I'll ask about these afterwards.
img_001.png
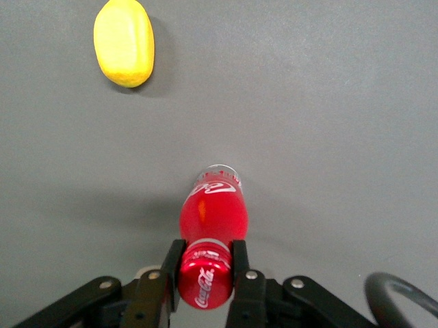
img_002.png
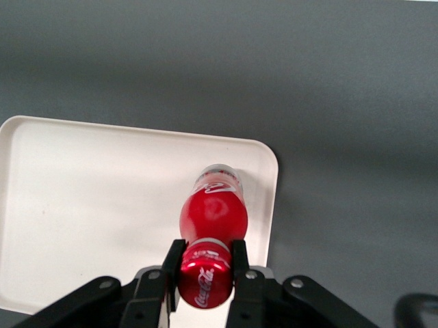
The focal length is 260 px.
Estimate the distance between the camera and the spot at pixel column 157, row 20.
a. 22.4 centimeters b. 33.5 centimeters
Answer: b. 33.5 centimeters
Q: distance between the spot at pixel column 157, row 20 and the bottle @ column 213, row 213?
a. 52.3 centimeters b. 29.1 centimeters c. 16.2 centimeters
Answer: b. 29.1 centimeters
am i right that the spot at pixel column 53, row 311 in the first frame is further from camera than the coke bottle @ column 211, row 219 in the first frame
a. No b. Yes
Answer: a. No
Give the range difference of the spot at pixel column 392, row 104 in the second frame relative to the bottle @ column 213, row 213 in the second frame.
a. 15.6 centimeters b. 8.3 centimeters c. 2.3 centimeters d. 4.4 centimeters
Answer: a. 15.6 centimeters
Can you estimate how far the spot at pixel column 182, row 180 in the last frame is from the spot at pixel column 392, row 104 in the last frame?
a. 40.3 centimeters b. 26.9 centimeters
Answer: b. 26.9 centimeters
